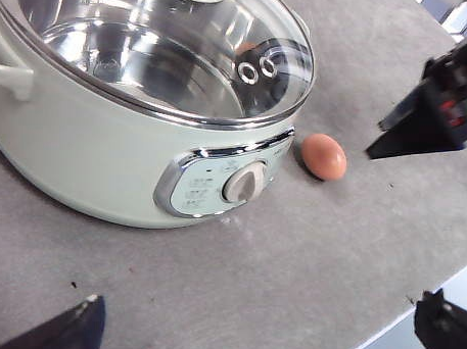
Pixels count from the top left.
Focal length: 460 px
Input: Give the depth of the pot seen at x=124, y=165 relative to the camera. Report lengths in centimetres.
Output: I'd say 29.9 cm.
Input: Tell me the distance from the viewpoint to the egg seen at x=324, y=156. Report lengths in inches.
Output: It's about 20.0 in away.
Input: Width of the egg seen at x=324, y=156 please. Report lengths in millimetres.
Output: 43 mm, roughly.
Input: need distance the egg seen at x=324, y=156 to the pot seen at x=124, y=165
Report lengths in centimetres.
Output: Looks like 26.3 cm.
